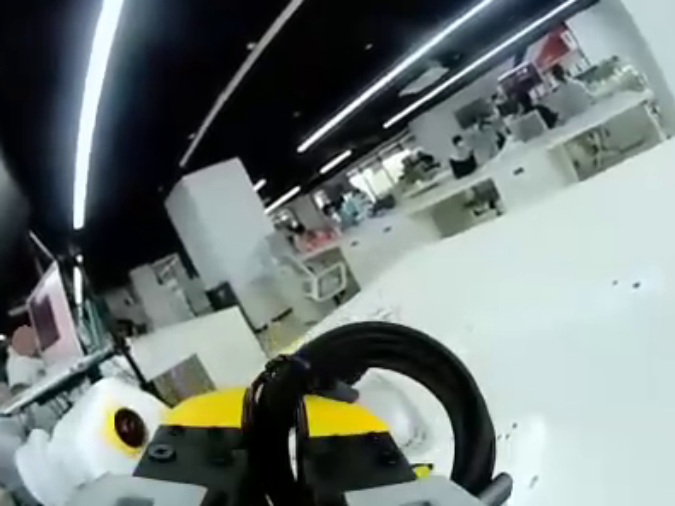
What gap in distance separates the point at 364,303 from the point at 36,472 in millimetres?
611

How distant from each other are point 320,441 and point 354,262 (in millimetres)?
3111

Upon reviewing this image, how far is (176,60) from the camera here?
2594mm

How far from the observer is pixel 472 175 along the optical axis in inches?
101.23

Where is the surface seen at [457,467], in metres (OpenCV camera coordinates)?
(0.043, 0.072, 0.102)

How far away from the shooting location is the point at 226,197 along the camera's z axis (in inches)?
188.13

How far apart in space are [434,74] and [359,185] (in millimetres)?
2061

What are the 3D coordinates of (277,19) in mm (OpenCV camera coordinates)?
(-440, -1992, 2591)

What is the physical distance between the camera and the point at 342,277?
11.090 ft

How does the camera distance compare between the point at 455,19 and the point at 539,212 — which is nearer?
the point at 539,212

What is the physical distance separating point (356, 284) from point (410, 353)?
3.21 metres

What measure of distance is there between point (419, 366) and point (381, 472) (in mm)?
58

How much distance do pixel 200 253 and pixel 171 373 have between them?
316.9cm

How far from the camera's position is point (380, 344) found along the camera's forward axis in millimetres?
131

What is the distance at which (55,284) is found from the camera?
0.72 metres

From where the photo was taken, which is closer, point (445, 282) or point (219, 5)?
point (445, 282)

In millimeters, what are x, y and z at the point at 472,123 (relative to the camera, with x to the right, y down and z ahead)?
(1985, -1783, 4677)

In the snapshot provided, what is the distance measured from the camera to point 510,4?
3.52 meters

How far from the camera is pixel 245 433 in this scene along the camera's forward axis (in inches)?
3.50

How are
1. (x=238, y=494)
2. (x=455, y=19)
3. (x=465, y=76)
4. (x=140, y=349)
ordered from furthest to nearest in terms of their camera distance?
(x=465, y=76), (x=455, y=19), (x=140, y=349), (x=238, y=494)

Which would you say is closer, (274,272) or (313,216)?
(274,272)

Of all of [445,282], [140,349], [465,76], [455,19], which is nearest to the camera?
[445,282]

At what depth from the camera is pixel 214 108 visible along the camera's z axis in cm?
347.5
